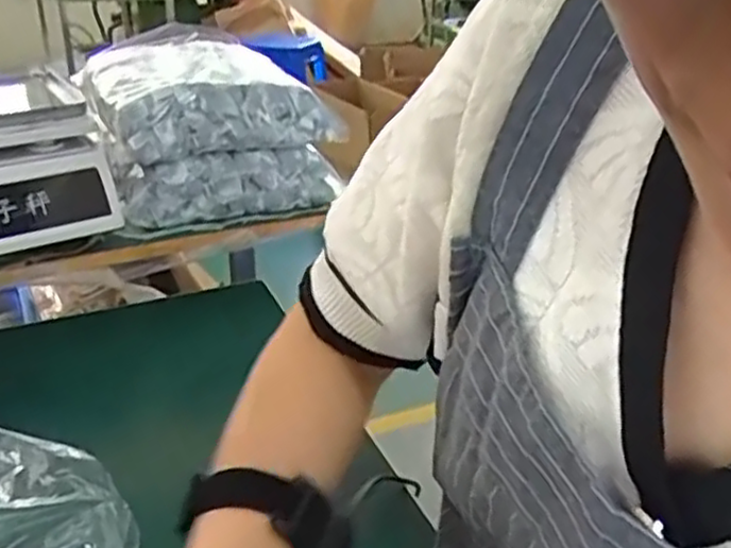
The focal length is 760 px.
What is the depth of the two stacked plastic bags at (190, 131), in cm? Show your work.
Opposite edges: (101, 122), (342, 122)
Real span ≈ 26.6 cm
Apparent span = 342 − 101 = 241 px
Distance from the camera = focal length × real span / apparent span = 760 × 26.6 / 241 = 83.9 cm
